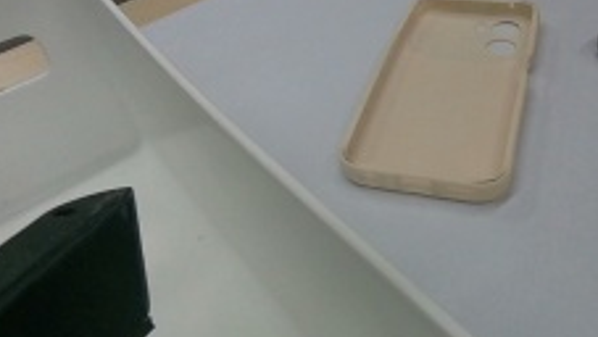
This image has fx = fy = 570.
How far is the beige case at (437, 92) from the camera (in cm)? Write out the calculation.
Physical span: about 8.1 cm
Opposite edges: (375, 81), (520, 107)
Span in the image = sqrt((520 - 375)^2 + (107 - 81)^2) = 147 px
Depth = focal length * physical span / span in the image = 570 * 8.1 / 147 = 31.4 cm
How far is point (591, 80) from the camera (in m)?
0.318
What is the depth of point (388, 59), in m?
0.336
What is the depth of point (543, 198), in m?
0.255
